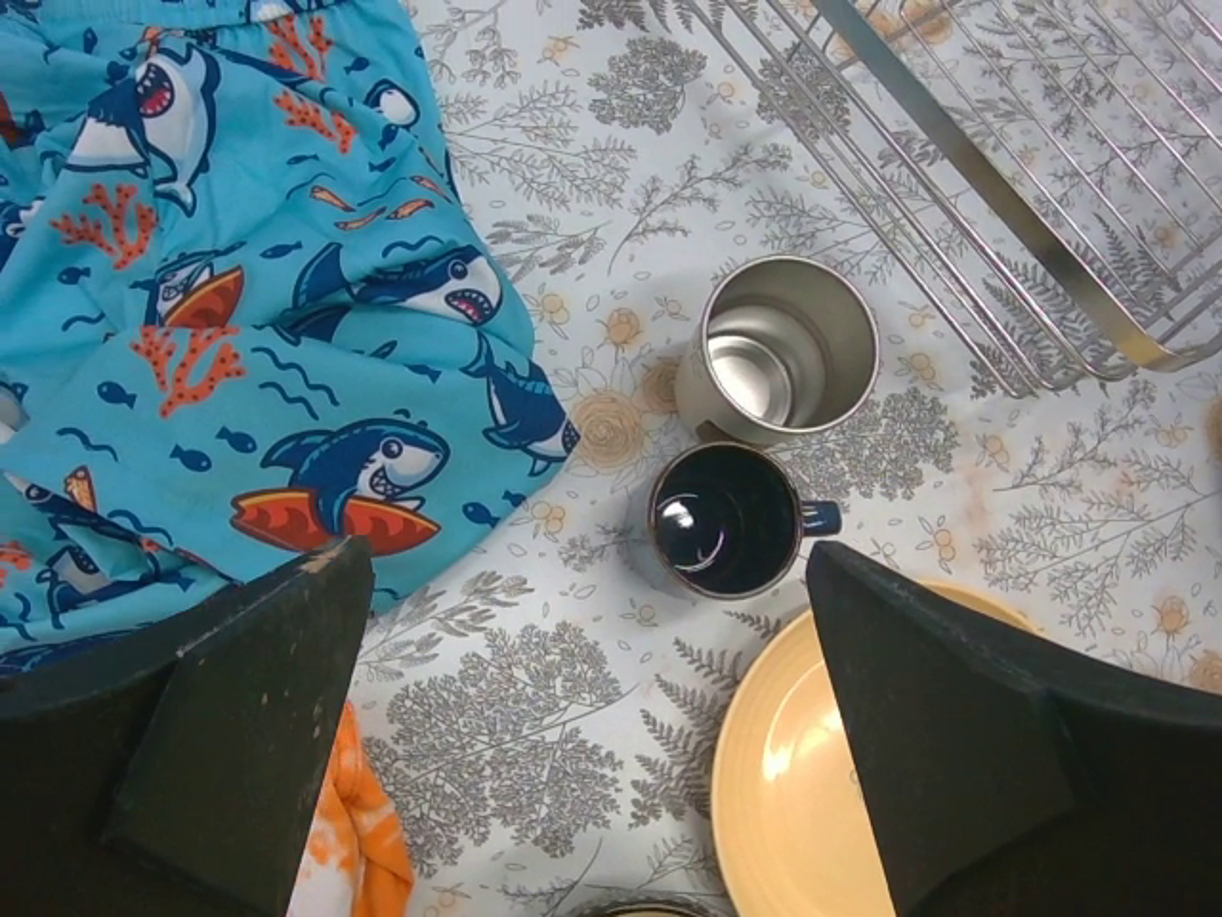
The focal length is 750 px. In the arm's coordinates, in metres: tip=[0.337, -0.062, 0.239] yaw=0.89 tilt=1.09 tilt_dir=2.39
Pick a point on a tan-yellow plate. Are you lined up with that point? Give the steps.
Tan-yellow plate: at (791, 822)
Going straight down, the gripper lands at: (530, 595)
Error right in the picture ≈ 0.126 m
Error up in the picture ≈ -0.104 m
Picture right, in the arm's axes = (cos(yaw), sin(yaw)) = (cos(0.89), sin(0.89)) = (0.629, 0.777)
Picture up, in the arm's axes = (-sin(yaw), cos(yaw)) = (-0.777, 0.629)
Move = error right * picture right + error up * picture up = 0.126 * (0.629, 0.777) + (-0.104) * (-0.777, 0.629) = (0.160, 0.032) m
Goal = tip + move = (0.337, -0.062) + (0.160, 0.032) = (0.497, -0.030) m
Distance to move = sqrt(0.160^2 + 0.032^2) = 0.163 m
Lined up (within 0.02 m)? 0.163 >= 0.02, so no
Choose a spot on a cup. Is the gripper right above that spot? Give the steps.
Cup: at (718, 526)
Going straight down, the gripper lands at: (530, 595)
Error right in the picture ≈ 0.090 m
Error up in the picture ≈ 0.035 m
Picture right, in the arm's axes = (cos(yaw), sin(yaw)) = (cos(0.89), sin(0.89)) = (0.629, 0.777)
Picture up, in the arm's axes = (-sin(yaw), cos(yaw)) = (-0.777, 0.629)
Move = error right * picture right + error up * picture up = 0.090 * (0.629, 0.777) + 0.035 * (-0.777, 0.629) = (0.029, 0.092) m
Goal = tip + move = (0.337, -0.062) + (0.029, 0.092) = (0.366, 0.030) m
Distance to move = sqrt(0.029^2 + 0.092^2) = 0.096 m
Lined up (within 0.02 m)? 0.096 >= 0.02, so no
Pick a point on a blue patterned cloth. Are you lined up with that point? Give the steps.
Blue patterned cloth: at (270, 339)
Going straight down, the gripper lands at: (530, 595)
Error right in the picture ≈ -0.109 m
Error up in the picture ≈ 0.095 m
Picture right, in the arm's axes = (cos(yaw), sin(yaw)) = (cos(0.89), sin(0.89)) = (0.629, 0.777)
Picture up, in the arm's axes = (-sin(yaw), cos(yaw)) = (-0.777, 0.629)
Move = error right * picture right + error up * picture up = -0.109 * (0.629, 0.777) + 0.095 * (-0.777, 0.629) = (-0.142, -0.025) m
Goal = tip + move = (0.337, -0.062) + (-0.142, -0.025) = (0.195, -0.087) m
Distance to move = sqrt((-0.142)^2 + (-0.025)^2) = 0.144 m
Lined up (within 0.02 m)? 0.144 >= 0.02, so no
